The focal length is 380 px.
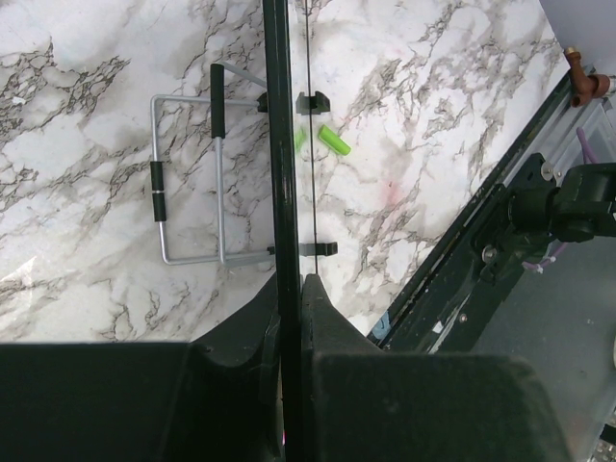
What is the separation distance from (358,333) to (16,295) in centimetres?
32.6

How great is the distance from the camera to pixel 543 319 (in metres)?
0.597

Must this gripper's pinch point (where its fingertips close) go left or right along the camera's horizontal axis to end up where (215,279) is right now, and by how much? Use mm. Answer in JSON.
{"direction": "left", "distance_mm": 87}

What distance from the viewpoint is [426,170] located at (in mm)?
486

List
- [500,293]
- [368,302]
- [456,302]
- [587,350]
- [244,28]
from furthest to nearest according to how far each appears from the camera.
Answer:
[587,350] > [500,293] > [456,302] > [368,302] > [244,28]

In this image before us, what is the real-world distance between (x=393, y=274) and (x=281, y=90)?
0.400 metres

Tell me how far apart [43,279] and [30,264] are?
0.016 metres

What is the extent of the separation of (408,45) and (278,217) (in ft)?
1.509

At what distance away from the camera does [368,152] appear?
444 millimetres

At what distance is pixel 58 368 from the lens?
34 mm

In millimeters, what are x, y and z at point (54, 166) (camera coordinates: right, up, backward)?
(-211, 56, -307)

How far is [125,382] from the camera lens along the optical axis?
3.3 cm

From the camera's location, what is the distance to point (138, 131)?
0.334m

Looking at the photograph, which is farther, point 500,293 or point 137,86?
point 500,293

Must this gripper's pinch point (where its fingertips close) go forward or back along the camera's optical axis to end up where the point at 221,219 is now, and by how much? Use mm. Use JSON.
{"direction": "forward", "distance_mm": 208}

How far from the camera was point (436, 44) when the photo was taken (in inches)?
19.21

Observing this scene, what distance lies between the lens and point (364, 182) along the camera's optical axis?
1.452ft

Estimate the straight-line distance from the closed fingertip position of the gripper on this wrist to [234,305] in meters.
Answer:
0.244

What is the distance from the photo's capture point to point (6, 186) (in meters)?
0.294

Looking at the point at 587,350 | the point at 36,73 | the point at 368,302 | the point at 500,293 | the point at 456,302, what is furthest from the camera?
the point at 587,350

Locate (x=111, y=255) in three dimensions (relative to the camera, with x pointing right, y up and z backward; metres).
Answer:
(-0.174, -0.017, -0.327)

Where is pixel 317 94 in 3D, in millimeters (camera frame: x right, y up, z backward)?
(7, 145, -387)

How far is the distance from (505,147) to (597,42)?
0.828 feet

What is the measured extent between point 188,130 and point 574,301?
0.663 m

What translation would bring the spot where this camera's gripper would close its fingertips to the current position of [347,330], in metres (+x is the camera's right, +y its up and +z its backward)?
(0.015, -0.003, 0.061)

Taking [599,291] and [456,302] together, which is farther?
[599,291]
